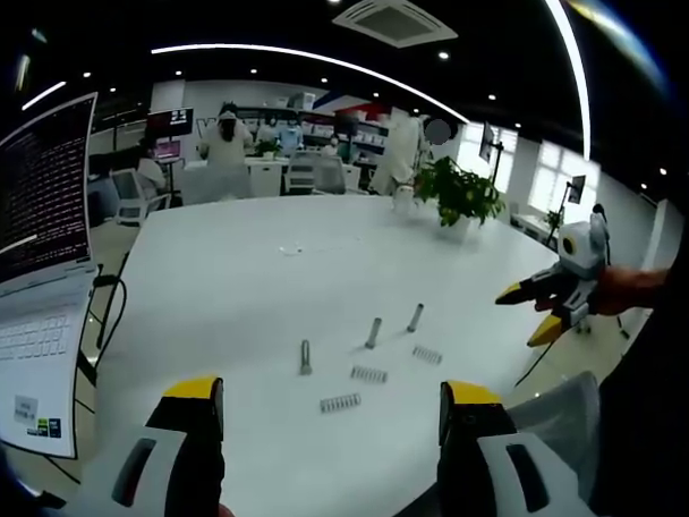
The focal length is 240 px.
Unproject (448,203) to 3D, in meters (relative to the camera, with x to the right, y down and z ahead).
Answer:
(0.405, -0.219, 0.863)

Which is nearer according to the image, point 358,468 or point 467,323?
point 358,468

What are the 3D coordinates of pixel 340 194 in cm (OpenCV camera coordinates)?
(-4.3, -72.7, 266.2)

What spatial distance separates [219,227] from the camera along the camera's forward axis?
73.0cm

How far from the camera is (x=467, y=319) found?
1.570 feet

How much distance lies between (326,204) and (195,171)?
2.474 feet

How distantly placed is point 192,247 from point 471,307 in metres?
0.76

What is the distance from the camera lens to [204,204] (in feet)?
3.10

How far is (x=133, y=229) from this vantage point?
1481 millimetres

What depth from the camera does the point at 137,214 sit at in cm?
153.1

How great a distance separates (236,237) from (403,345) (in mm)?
561

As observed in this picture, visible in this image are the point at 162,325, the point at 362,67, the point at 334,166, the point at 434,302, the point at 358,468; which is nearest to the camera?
the point at 358,468

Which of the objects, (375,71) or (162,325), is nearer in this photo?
(162,325)

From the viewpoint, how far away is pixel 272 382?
285mm

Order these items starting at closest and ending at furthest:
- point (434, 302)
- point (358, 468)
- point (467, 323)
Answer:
point (358, 468), point (467, 323), point (434, 302)

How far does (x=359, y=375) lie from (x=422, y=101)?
688.4 centimetres

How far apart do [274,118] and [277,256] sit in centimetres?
552.9

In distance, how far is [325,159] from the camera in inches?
112.33

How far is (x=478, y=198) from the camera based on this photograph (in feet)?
2.64

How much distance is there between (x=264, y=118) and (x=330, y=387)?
5.88 metres

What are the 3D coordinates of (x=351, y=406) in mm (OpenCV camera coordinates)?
(11, 193, 272)

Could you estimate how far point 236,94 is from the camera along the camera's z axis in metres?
4.21

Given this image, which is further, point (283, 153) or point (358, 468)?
point (283, 153)
